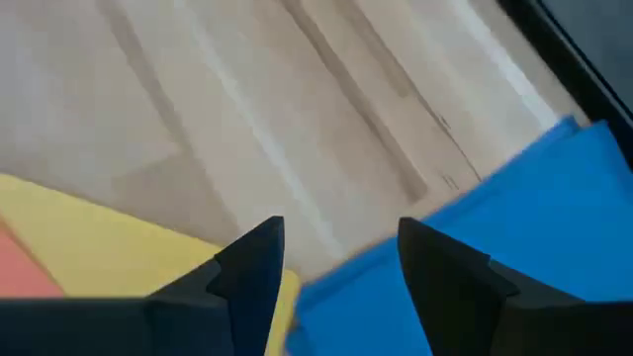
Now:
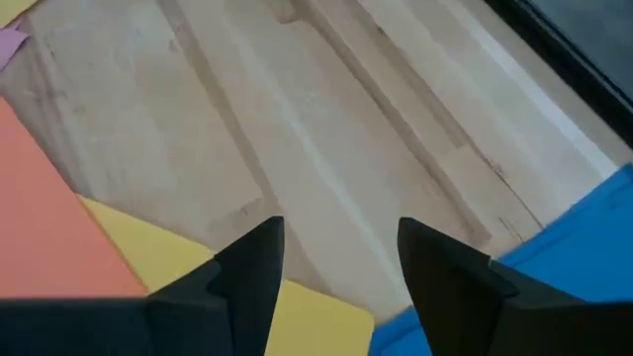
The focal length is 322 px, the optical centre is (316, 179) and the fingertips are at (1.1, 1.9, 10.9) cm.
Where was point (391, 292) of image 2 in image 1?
[320, 250]
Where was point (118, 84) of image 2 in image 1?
out of view
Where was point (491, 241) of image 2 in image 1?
[427, 193]
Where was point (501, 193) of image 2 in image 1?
[442, 143]
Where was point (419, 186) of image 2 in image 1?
[357, 137]
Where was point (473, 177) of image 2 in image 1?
[414, 127]
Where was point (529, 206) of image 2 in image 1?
[469, 157]
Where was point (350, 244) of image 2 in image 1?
[277, 201]
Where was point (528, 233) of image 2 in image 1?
[466, 185]
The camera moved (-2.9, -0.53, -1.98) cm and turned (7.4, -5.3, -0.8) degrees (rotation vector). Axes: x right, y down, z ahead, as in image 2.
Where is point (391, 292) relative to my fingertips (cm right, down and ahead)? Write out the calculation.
Same point in image 1: (320, 250)
Lens distortion: small
Without the rotation = (320, 250) rotated by (-7.4, 5.3, 0.8) degrees = (349, 296)
Shift in x = 349 - 391 = -42 px
Pixels from centre = 349 - 316 = 33 px
Depth = (focal length * move right - pixels from centre * move ahead) / shift = (322 * (-2.9) - 33 * (-1.98)) / (-42) = (-933.8 - (-65.34)) / (-42) = -868.46 / (-42) = 20.7 cm
Right of the camera = (x - centre x) * depth / focal length = (391 - 316) * 20.7 / 322 = 4.8 cm
Down from the camera = (y - centre y) * depth / focal length = (292 - 179) * 20.7 / 322 = 7.3 cm
Offset = (right, down, depth) - fingertips = (4.8, 7.3, 20.7) - (1.1, 1.9, 10.9) = (3.7, 5.4, 9.8) cm
If I closed now, would that point be between the fingertips? no
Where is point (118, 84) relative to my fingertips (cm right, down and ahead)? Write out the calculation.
Same point in image 1: out of view, so can't triangulate
Estimated depth: about 23.9 cm
Right of the camera: about -14.9 cm
Down from the camera: about -7.1 cm
Offset = (right, down, depth) - fingertips = (-14.9, -7.1, 23.9) - (1.1, 1.9, 10.9) = (-16.0, -9.0, 13.0) cm
If I closed now, would that point be between the fingertips? no
